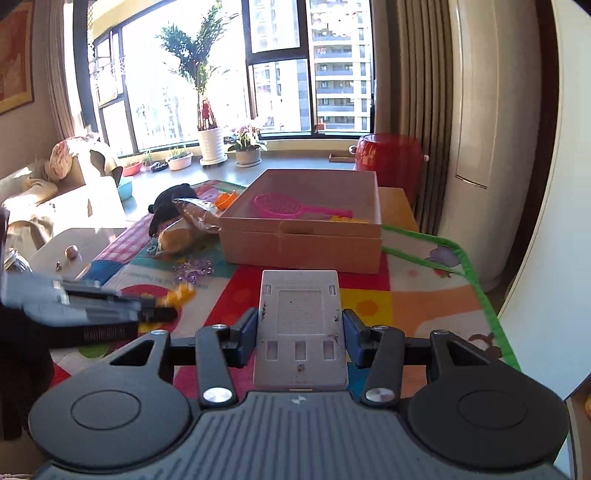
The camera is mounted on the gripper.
| the flat grey rectangular plate at (300, 324) vs the red stool at (392, 159) closest | flat grey rectangular plate |
| farther from camera (the yellow brick at (180, 295) vs the pink toy racket at (281, 207)) | pink toy racket |
| depth to the colourful play mat at (424, 295) (mm) | 293 |
| camera-to-wrapped bread bag at (185, 233) distance (mm) | 388 |
| the black plush toy at (167, 207) → the yellow brick at (180, 295) length (mm) | 184 |
| camera-to-point at (225, 147) distance (mm) | 2857 |
